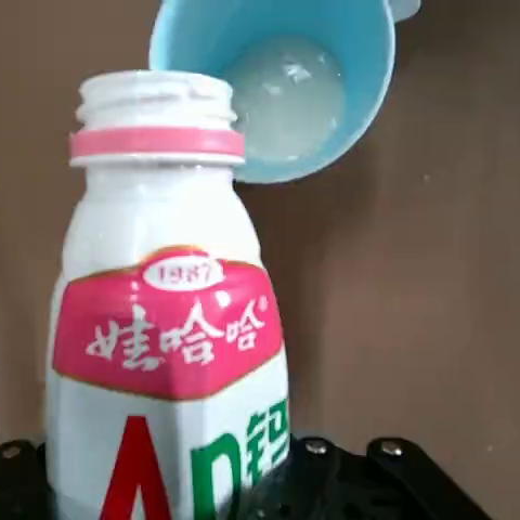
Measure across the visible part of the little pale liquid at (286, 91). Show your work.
Actual size ≈ 5.5 cm
Opposite edges: (274, 37), (302, 156)
Size in pixels = √((302 − 274)² + (156 − 37)²) = 122 px
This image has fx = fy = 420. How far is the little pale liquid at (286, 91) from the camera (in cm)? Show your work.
Distance = focal length × actual size ÷ size in pixels = 420 × 5.5 ÷ 122 = 18.9 cm
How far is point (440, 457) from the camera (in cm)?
22.2
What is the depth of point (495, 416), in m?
0.213
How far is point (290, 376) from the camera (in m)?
0.233
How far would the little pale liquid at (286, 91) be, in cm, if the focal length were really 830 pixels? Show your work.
Distance = focal length × actual size ÷ size in pixels = 830 × 5.5 ÷ 122 = 37.4 cm
